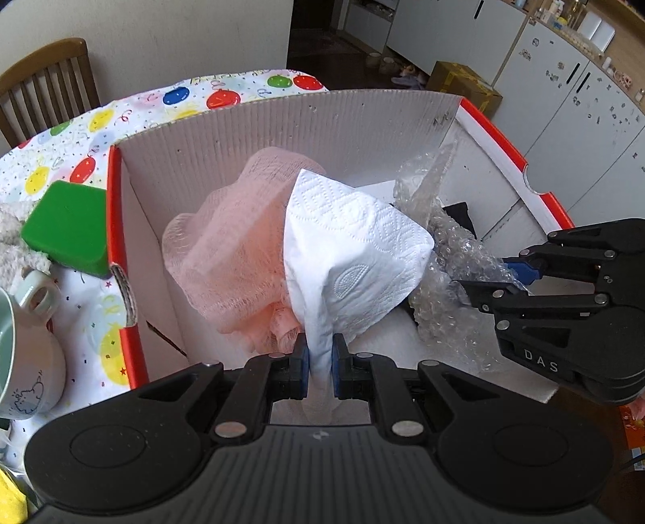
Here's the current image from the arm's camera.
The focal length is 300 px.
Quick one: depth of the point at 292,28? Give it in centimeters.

205.3 centimeters

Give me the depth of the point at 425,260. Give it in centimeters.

12.7 centimeters

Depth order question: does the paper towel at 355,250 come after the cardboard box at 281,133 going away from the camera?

no

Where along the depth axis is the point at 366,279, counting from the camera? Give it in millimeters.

124 millimeters

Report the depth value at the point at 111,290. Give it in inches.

7.6 inches

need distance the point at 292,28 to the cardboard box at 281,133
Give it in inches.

109.5 inches

